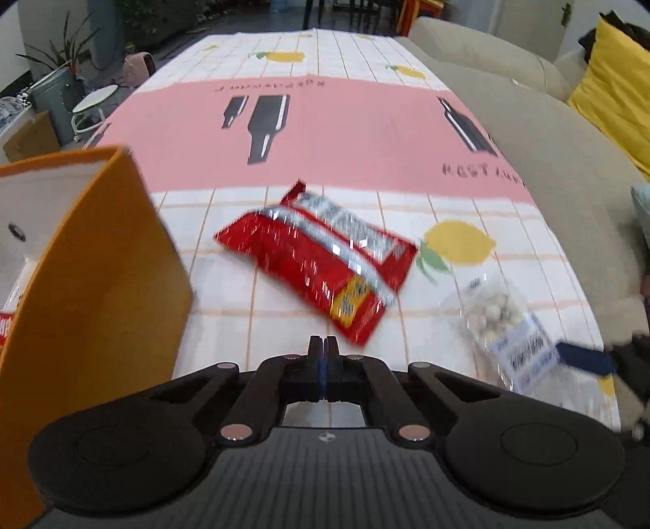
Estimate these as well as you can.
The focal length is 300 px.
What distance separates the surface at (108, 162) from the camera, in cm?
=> Its depth is about 8.7 cm.
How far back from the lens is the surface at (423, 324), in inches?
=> 7.3 in from the camera.
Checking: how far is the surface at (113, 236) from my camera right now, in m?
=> Approximately 0.096 m.
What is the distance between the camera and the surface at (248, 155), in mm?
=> It's about 275 mm away.
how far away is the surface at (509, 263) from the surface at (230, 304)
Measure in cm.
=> About 21.7 cm apart.
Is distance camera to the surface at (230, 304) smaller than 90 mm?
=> No
